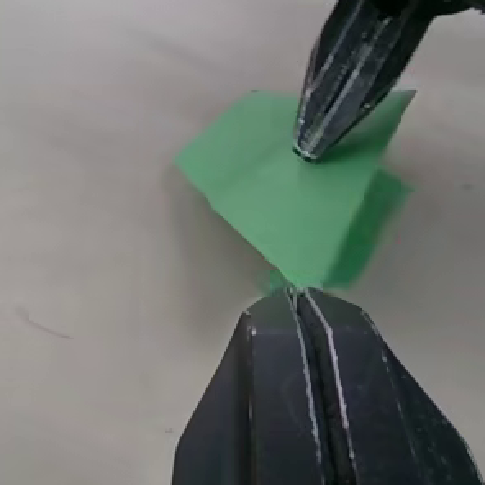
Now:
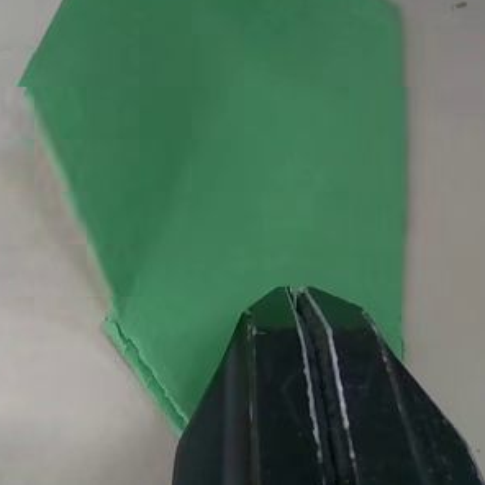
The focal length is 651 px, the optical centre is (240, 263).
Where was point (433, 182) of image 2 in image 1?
[425, 272]
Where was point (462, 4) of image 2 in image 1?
[462, 183]
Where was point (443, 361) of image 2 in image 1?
[413, 353]
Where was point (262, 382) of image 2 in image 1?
on the gripper
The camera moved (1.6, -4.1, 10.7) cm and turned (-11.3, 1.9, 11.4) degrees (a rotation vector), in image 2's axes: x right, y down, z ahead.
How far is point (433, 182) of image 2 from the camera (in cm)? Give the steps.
Same point in image 1: (425, 272)
Lens distortion: small
Without the rotation = (425, 272) rotated by (11.3, -1.9, -11.4) degrees = (391, 108)
Parallax in y = 108 - 182 = -74 px
Pixels from centre = 108 - 263 = -155 px
Depth = (focal length * move down - pixels from centre * move ahead) / parallax = (651 * (-4.1) - (-155) * 10.7) / (-74) = (-2669.1 - (-1658.5)) / (-74) = -1010.6 / (-74) = 13.7 cm
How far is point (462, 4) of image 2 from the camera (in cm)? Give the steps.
Same point in image 1: (462, 183)
Lens distortion: small
Without the rotation = (462, 183) rotated by (11.3, -1.9, -11.4) degrees = (415, 7)
Parallax in x = 415 - 462 = -47 px
Pixels from centre = 415 - 240 = 175 px
Depth = (focal length * move right - pixels from centre * move ahead) / parallax = (651 * 1.6 - 175 * 10.7) / (-47) = (1041.6 - 1872.5) / (-47) = -830.9 / (-47) = 17.7 cm
